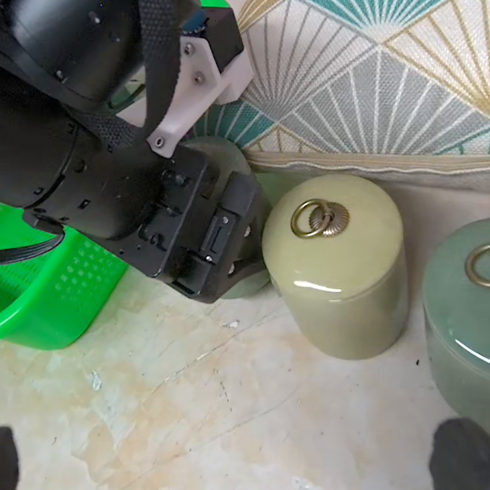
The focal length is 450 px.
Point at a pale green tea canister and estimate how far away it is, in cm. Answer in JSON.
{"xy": [333, 230], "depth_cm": 24.7}
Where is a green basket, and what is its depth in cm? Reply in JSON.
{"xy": [34, 302], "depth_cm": 29.9}
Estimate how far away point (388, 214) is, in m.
0.244
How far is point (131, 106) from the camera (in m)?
0.197
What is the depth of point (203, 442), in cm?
29.9
